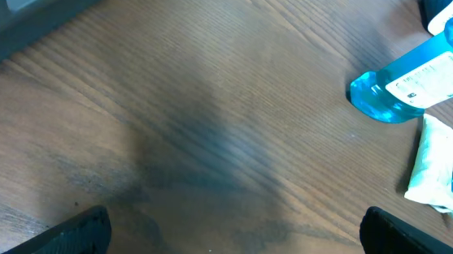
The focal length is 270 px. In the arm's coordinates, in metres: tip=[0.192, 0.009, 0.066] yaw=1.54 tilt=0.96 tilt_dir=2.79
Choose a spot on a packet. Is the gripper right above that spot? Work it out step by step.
Packet: at (449, 178)
Where the gripper would land: (180, 232)
Offset right in the picture ≈ 0.244 m
Offset up in the picture ≈ 0.053 m
Picture right, in the arm's axes = (cos(yaw), sin(yaw)) = (cos(1.54), sin(1.54)) = (0.031, 1.000)
Picture up, in the arm's axes = (-sin(yaw), cos(yaw)) = (-1.000, 0.031)
Move = offset right · picture right + offset up · picture up = 0.244 · (0.031, 1.000) + 0.053 · (-1.000, 0.031) = (-0.045, 0.246) m
Target = tip + move = (0.192, 0.009) + (-0.045, 0.246) = (0.147, 0.255) m
Distance to move = √((-0.045)² + 0.246²) = 0.250 m
Lined up (within 0.02 m)? 0.250 ≥ 0.02, so no
